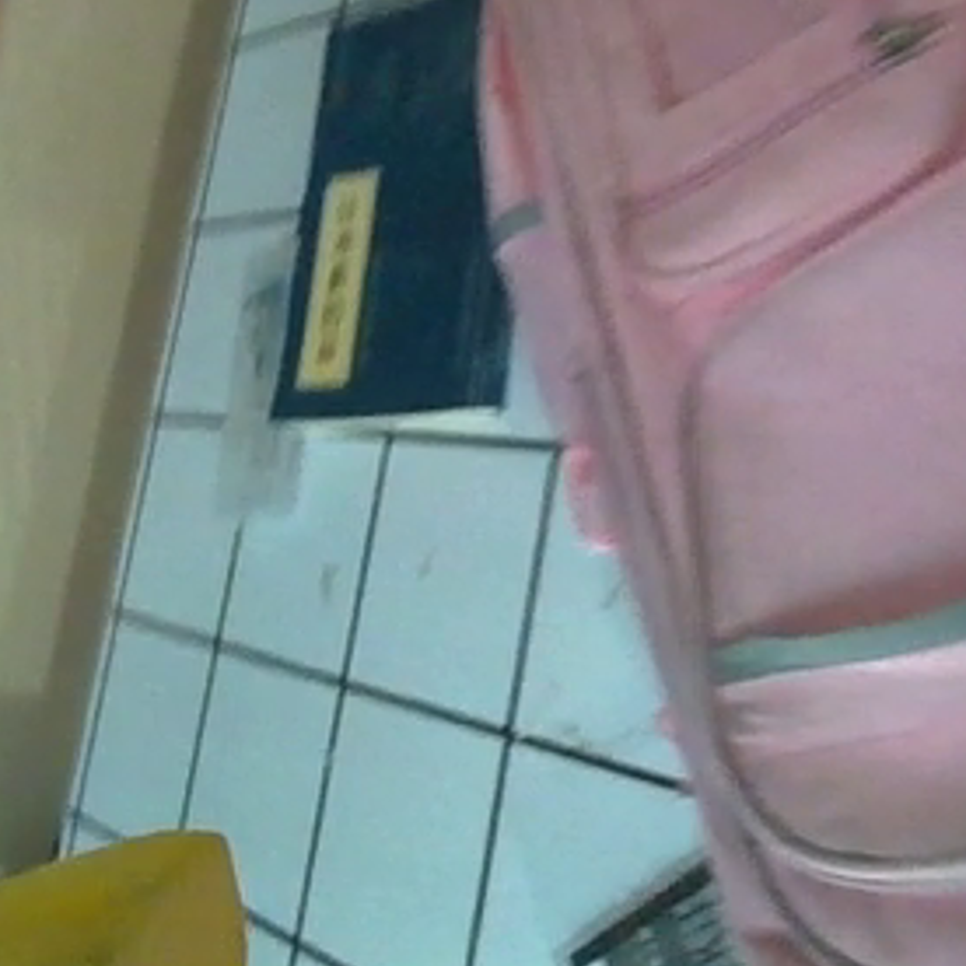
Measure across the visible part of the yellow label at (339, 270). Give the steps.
Physical size ≈ 9.5 cm
Opposite edges: (322, 389), (353, 174)
Size in pixels = √((353 - 322)² + (389 - 174)²) = 217 px
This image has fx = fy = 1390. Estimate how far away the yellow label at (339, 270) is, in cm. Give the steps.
Depth = focal length · physical size / size in pixels = 1390 · 9.5 / 217 = 60.9 cm
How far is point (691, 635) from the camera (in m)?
0.334
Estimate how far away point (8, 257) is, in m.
0.737
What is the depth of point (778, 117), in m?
0.363
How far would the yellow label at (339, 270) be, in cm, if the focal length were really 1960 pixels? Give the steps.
Depth = focal length · physical size / size in pixels = 1960 · 9.5 / 217 = 85.8 cm
